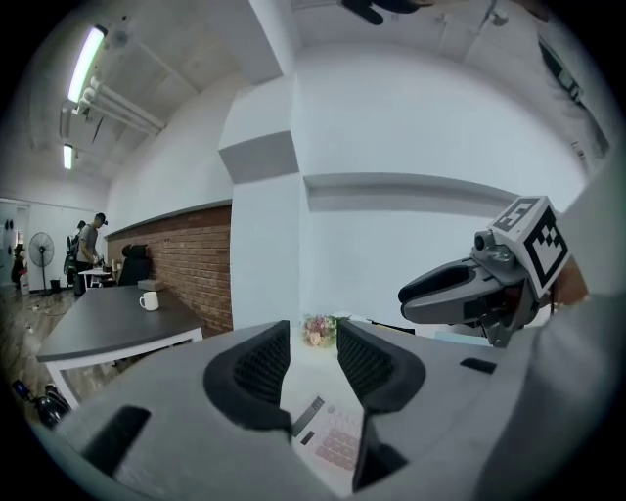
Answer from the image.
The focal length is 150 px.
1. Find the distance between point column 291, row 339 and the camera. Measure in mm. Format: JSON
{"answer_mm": 510}
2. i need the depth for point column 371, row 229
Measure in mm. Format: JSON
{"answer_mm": 784}
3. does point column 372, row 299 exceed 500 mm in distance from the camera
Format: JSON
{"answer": true}
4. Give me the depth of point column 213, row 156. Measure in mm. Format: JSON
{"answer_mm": 893}
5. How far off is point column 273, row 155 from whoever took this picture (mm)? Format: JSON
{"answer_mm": 626}
